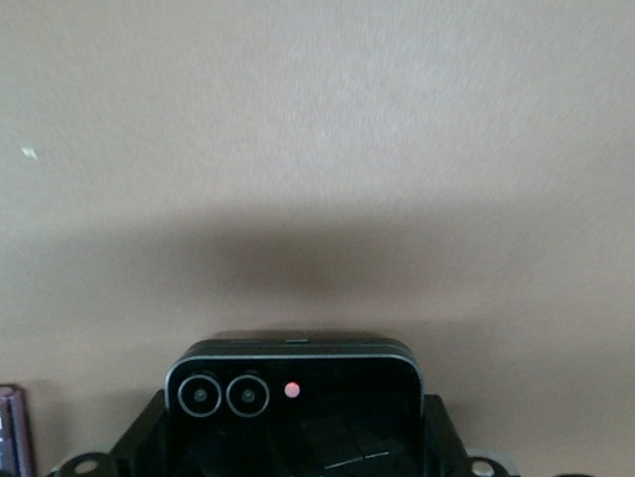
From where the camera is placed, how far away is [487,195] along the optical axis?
157mm

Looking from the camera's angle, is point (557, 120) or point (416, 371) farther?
point (557, 120)

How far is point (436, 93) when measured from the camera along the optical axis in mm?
153

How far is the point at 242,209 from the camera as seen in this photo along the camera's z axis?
0.160 meters

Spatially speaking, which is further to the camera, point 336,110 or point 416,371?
point 336,110

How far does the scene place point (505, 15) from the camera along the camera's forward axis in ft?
0.490

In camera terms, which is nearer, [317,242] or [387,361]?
[387,361]

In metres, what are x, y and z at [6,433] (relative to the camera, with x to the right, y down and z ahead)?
(-0.101, 0.063, 0.160)

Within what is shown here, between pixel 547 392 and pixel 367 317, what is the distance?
0.221 feet

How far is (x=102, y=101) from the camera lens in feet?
0.513

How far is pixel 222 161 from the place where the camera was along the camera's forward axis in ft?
0.518

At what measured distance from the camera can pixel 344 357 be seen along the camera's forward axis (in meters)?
0.131

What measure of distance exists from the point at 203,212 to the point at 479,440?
122 millimetres

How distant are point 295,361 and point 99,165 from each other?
0.091m

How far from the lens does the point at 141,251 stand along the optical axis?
0.532 feet

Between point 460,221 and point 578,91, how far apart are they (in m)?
0.056

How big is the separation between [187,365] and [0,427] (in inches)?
2.96

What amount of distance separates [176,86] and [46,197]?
57 mm

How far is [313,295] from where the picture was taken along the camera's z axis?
0.162 metres

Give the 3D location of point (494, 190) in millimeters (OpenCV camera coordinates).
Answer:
(58, -16, 156)

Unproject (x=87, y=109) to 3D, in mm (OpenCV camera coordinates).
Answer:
(-74, -42, 157)
